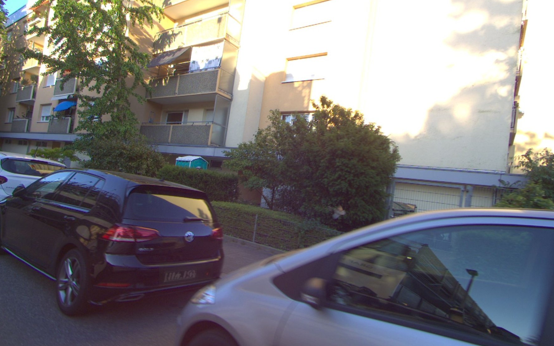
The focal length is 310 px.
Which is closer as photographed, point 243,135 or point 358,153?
point 358,153

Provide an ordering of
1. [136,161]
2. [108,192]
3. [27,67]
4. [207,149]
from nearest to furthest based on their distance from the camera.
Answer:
[108,192] < [136,161] < [207,149] < [27,67]

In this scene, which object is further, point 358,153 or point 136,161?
point 136,161

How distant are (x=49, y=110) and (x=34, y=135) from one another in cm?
235

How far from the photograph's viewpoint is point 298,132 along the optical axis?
8.25 m

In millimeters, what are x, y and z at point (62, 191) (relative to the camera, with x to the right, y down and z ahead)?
(-2636, 214, 3793)

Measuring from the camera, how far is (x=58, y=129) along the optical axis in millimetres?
21410

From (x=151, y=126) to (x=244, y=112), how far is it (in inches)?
245

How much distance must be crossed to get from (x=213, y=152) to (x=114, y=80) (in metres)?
6.15

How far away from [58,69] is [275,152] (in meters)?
11.7

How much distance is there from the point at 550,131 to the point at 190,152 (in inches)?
963

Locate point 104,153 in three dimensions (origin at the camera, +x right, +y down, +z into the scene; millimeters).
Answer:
(-6525, -715, 11671)

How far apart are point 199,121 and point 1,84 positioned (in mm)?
28487

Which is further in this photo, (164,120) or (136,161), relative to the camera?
(164,120)

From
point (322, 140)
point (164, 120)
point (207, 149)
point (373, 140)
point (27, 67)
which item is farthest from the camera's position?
point (27, 67)

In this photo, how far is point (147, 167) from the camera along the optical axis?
12.0m

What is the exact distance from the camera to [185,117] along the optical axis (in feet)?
63.0

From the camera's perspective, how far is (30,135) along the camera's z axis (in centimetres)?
2341

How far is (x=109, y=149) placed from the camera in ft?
39.8

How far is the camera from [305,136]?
7.77 meters

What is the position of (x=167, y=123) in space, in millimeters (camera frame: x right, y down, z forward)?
(-7250, -3197, 20590)

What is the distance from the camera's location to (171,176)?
953cm

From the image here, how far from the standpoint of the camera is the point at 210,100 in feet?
56.4
